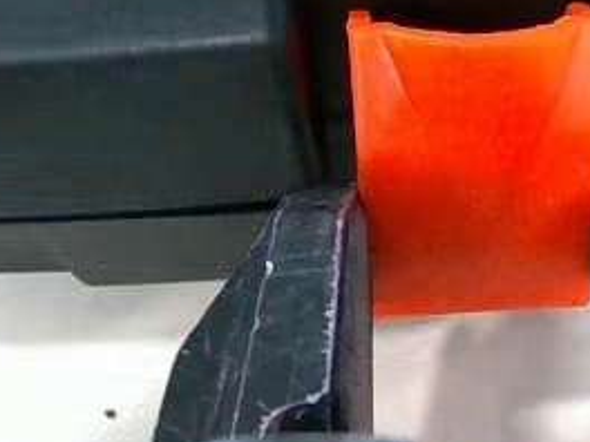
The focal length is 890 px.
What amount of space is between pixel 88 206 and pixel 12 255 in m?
0.024

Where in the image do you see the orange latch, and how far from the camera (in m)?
(481,157), 0.095 m

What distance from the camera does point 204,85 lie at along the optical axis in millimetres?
91

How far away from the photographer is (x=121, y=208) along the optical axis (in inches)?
4.34

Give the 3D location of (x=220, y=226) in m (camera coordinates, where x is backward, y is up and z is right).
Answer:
(-0.114, -0.001, -0.009)

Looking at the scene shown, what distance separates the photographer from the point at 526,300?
0.348 feet

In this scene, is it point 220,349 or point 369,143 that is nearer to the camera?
point 220,349

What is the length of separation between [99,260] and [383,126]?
0.051 metres

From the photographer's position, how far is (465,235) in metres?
0.100

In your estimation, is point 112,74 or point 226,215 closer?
point 112,74

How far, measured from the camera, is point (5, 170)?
0.105m

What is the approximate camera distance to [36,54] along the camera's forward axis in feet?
0.294

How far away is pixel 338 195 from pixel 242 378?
0.033 m

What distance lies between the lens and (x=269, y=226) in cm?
9.0

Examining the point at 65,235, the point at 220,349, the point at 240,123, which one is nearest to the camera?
the point at 220,349

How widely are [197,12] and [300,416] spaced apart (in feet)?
0.139

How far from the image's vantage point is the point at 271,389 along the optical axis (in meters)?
0.066

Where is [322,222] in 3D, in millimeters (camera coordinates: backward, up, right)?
(-88, 0, 3)
